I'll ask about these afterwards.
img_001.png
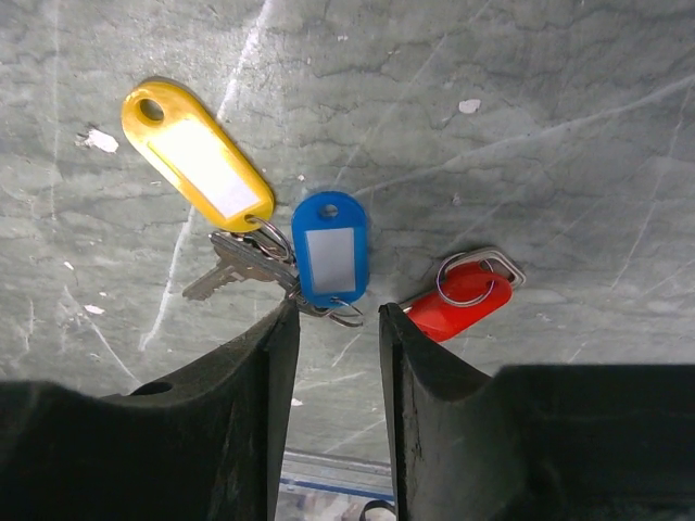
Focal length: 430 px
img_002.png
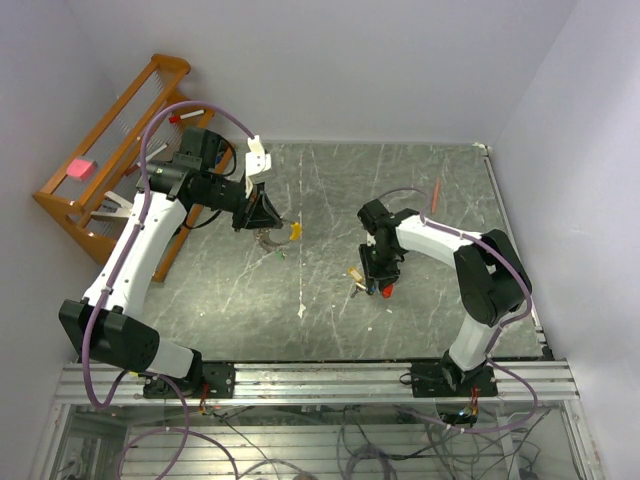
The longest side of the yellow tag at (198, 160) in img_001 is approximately 1.9 inches.
